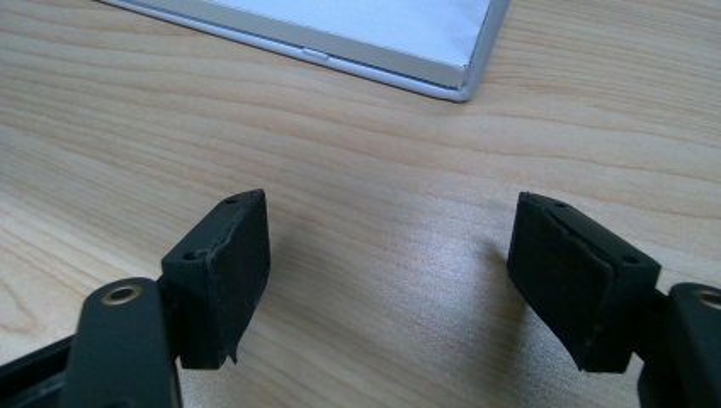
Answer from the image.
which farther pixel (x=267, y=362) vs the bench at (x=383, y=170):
the bench at (x=383, y=170)
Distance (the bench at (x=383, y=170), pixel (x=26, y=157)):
119 millimetres
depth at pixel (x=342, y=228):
110 millimetres
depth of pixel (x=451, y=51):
123 millimetres
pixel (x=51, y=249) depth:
107 millimetres
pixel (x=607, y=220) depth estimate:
112 millimetres
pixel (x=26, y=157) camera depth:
122 millimetres
